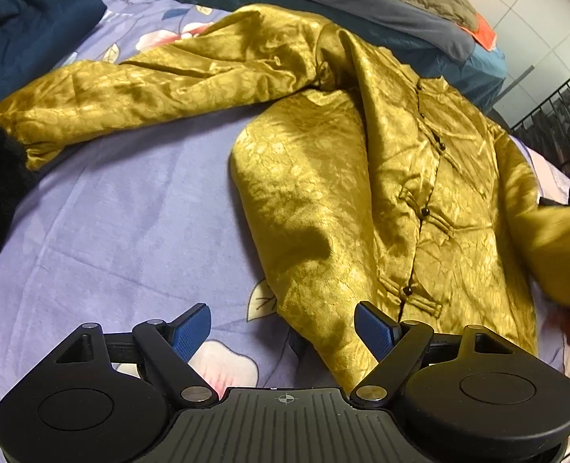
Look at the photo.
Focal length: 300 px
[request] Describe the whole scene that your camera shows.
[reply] A shiny patterned garment with long sleeves and dark fastenings down its front is spread out on a sheet printed with flowers. Black gripper fingers with blue tips reach in from the bottom of the view. More folded fabrics lie along the top edge, next to a white tiled surface.
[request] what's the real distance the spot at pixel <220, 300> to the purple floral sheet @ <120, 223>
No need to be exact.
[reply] approx. 106 millimeters
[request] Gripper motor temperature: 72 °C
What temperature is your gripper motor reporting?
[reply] 72 °C
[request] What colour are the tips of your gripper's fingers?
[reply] The tips of the gripper's fingers are blue.
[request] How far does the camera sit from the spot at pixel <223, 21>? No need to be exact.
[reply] approx. 309 millimeters
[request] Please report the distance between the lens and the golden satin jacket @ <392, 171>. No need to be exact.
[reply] approx. 264 millimeters
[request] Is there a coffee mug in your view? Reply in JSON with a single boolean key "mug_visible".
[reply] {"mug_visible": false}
